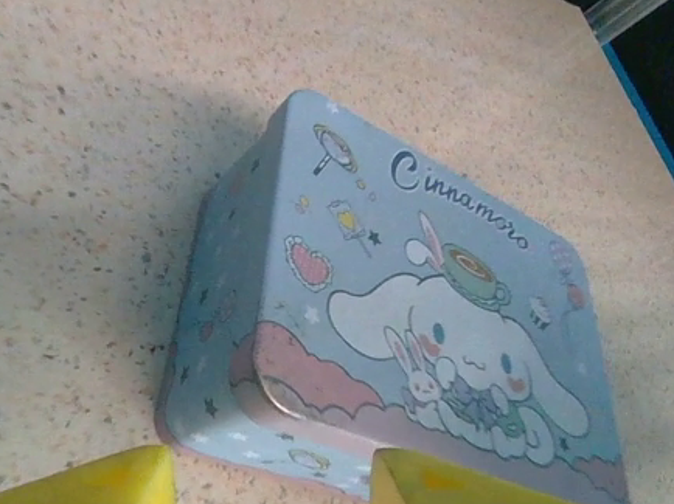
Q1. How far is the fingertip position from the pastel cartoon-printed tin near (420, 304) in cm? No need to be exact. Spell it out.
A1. Thirteen centimetres.

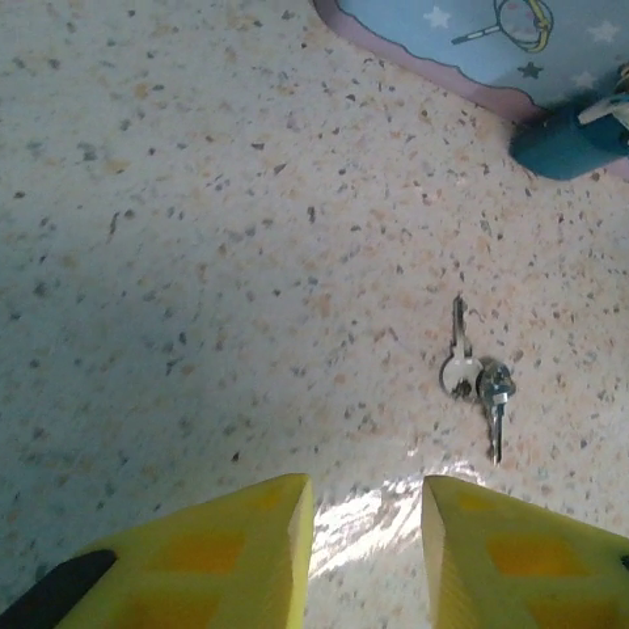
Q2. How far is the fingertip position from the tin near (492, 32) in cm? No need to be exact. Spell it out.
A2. Twelve centimetres.

